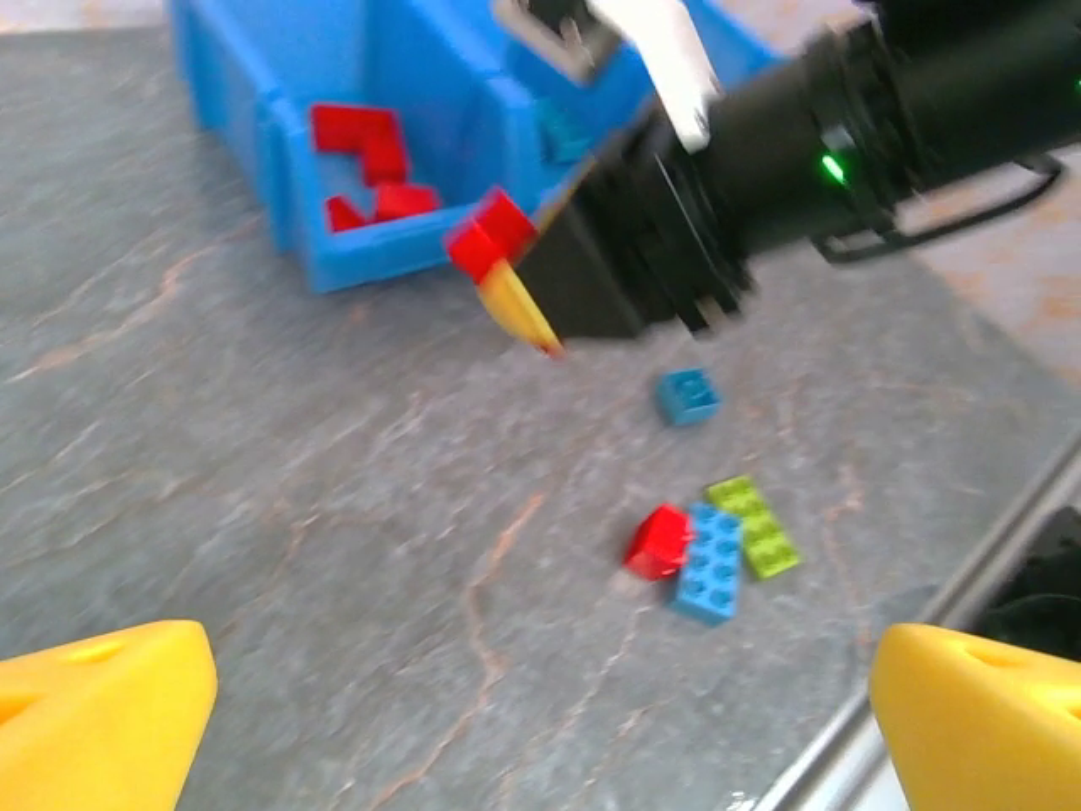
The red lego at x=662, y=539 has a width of 3.0 centimetres.
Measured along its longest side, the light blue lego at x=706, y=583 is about 6.4 centimetres.
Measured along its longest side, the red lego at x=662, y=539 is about 4.2 centimetres.
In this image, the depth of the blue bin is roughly 44.3 centimetres.
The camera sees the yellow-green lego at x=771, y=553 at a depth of 39.9 centimetres.
